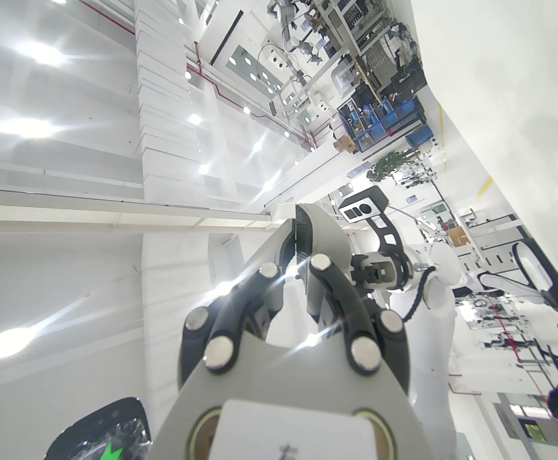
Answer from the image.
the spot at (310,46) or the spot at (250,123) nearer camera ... The spot at (310,46)
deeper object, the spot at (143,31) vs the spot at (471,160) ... The spot at (143,31)
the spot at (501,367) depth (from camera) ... 5.76 meters
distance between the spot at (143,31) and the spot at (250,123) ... 3.14 meters
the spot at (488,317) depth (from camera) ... 6.02 meters
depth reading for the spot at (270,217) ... 6.86 meters
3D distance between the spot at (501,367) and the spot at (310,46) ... 9.75 meters
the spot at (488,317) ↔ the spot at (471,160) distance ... 5.97 meters
